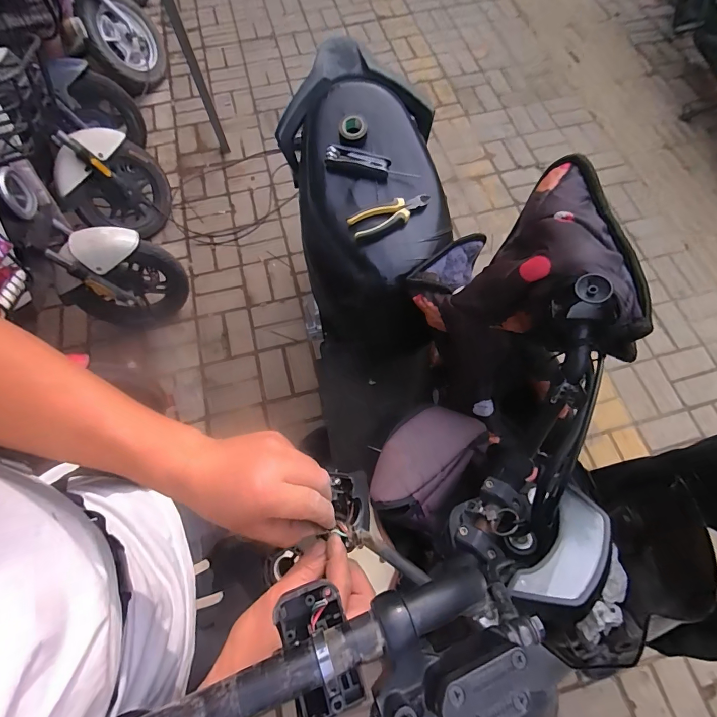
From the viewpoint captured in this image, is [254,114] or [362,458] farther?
[254,114]

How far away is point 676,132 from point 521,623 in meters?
2.46

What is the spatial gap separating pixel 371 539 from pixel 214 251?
5.002ft

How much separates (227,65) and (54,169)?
1293mm

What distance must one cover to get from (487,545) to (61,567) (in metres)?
0.39

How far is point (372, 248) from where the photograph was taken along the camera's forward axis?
690mm

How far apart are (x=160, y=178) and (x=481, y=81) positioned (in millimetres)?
1611

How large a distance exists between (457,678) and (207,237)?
1705mm

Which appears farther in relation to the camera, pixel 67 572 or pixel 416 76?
pixel 416 76

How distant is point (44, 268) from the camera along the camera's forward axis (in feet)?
4.15

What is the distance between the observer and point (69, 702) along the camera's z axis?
10.26 inches

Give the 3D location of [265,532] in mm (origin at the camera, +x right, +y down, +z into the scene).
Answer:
(-72, 136, 301)

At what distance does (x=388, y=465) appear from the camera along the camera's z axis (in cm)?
57.5

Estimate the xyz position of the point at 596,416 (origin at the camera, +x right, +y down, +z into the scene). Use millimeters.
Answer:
(797, 195, 1291)

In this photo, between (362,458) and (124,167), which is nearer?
(362,458)

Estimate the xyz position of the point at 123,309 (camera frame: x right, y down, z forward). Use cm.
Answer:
(-84.7, -17.7, 139.1)

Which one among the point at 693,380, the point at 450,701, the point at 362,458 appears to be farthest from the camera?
the point at 693,380

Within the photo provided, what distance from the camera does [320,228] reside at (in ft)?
2.42

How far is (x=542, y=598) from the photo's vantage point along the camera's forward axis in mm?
357

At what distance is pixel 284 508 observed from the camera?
0.920 ft

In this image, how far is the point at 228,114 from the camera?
1911mm

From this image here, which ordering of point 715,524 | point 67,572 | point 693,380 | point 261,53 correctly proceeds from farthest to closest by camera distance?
point 261,53 → point 693,380 → point 715,524 → point 67,572

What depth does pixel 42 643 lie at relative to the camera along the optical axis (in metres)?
0.24
